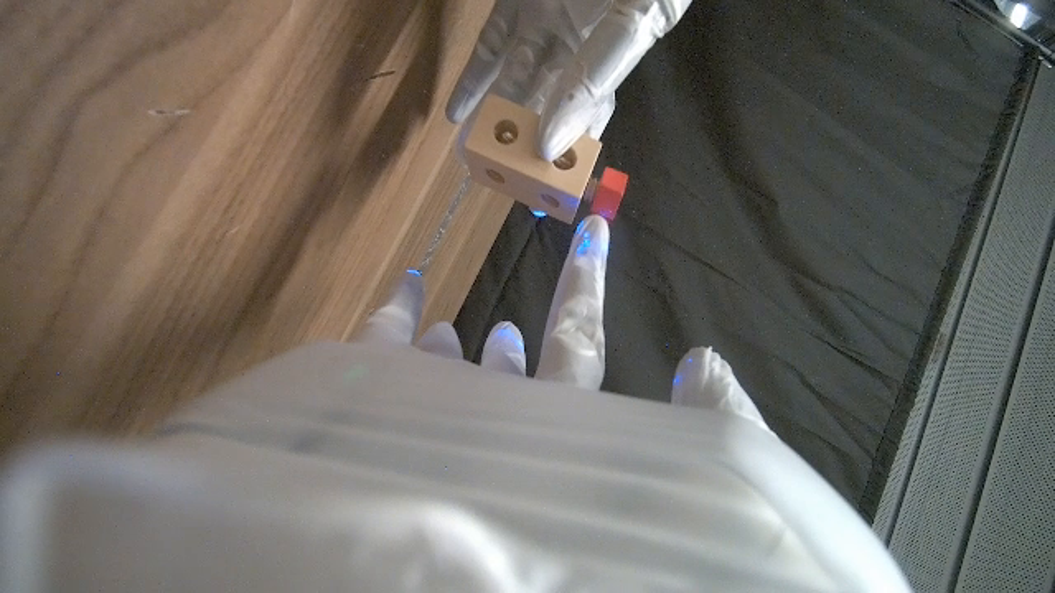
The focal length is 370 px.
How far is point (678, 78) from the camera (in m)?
0.730
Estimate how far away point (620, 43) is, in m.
0.153
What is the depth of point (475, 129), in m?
0.175
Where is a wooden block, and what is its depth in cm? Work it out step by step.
Pixel: (544, 183)
Opposite edges: (470, 131), (585, 185)
Size in the image = sqrt((585 - 470)^2 + (185 - 131)^2) = 127 px
Physical size: about 6.0 cm
Depth = focal length * physical size / size in the image = 370 * 6.0 / 127 = 17.5 cm
